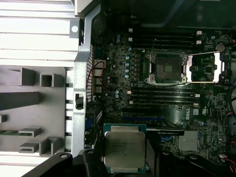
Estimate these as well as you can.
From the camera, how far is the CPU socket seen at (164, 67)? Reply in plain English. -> Estimated at 32.7 cm.
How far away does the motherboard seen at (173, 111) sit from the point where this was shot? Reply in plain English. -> Its depth is about 33.0 cm.
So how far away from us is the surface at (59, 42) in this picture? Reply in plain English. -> I'd say 35.0 cm.
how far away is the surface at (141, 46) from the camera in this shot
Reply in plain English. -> Looks like 32.8 cm.
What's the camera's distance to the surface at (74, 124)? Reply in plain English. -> About 18.2 cm from the camera.
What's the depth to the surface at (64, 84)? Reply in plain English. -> Roughly 34.8 cm.
